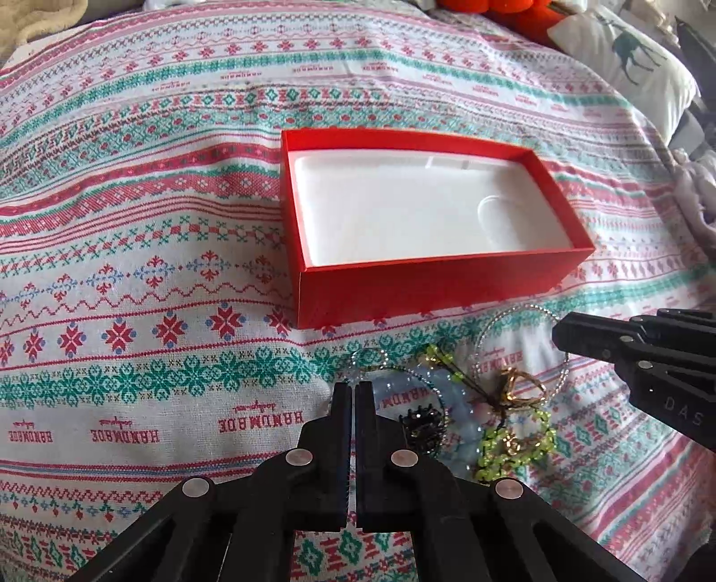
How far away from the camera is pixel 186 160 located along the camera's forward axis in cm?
19.3

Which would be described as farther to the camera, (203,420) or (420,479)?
(203,420)

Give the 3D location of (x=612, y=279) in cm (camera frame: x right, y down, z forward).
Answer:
(23.3, -1.9, 23.5)

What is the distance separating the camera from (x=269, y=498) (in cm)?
6.2

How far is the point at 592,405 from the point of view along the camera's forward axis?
17.9cm

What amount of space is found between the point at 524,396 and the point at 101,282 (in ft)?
0.823

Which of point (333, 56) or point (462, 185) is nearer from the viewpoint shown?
point (462, 185)

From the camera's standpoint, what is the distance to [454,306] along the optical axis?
190mm

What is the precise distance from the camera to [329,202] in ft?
0.540

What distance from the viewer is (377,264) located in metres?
0.129

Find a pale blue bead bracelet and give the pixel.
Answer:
(466, 417)

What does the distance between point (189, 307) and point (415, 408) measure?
12.4 centimetres

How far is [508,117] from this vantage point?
1.065 feet

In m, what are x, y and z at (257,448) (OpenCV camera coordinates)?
(-0.046, 0.067, 0.134)

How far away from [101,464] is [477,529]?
6.39 inches

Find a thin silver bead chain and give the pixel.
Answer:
[481, 340]

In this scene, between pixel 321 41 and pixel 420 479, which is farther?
pixel 321 41

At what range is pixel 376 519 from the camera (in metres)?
0.063

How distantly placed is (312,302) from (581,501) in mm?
197
